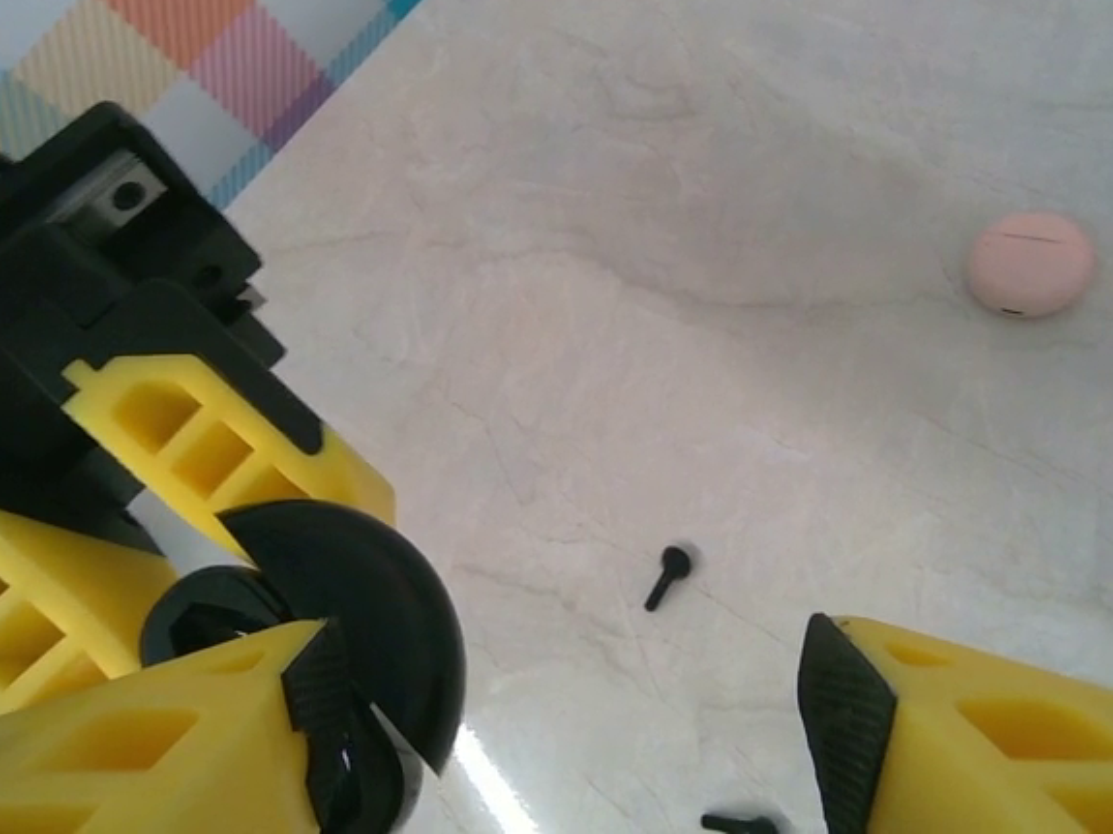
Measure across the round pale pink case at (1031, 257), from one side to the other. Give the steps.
True size ≈ 4.8 cm
Edge pixels: (1024, 315), (1037, 213)
Apparent size = √((1037 − 1024)² + (315 − 213)²) = 103 px
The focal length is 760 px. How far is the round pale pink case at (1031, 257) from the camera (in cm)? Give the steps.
Depth = focal length × true size / apparent size = 760 × 4.8 / 103 = 35.4 cm
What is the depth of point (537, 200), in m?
0.51
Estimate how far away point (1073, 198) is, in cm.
35.9
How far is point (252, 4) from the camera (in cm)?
64.3
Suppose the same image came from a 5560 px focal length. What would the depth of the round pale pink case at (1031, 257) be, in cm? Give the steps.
Depth = focal length × true size / apparent size = 5560 × 4.8 / 103 = 259.1 cm
